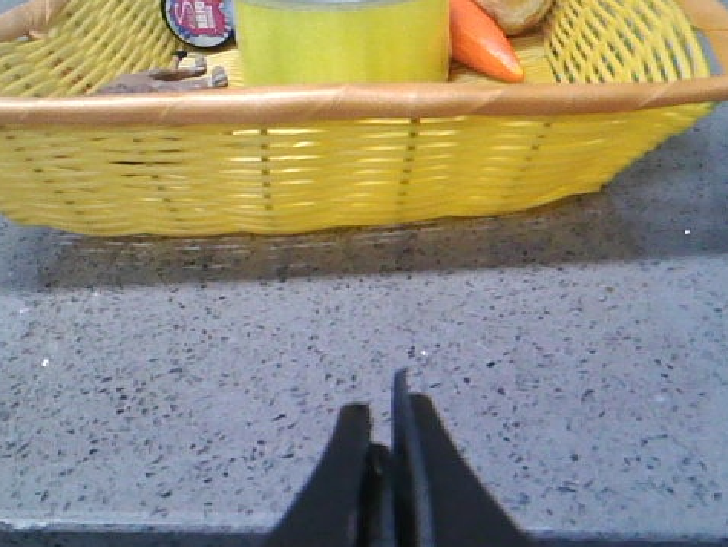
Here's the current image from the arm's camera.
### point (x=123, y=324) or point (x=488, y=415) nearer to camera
point (x=488, y=415)

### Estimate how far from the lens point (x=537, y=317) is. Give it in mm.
238

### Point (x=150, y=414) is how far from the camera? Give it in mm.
214

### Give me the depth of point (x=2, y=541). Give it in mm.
188

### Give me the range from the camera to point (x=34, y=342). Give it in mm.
245

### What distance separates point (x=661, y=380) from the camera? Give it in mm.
211

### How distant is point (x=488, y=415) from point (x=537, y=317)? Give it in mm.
46

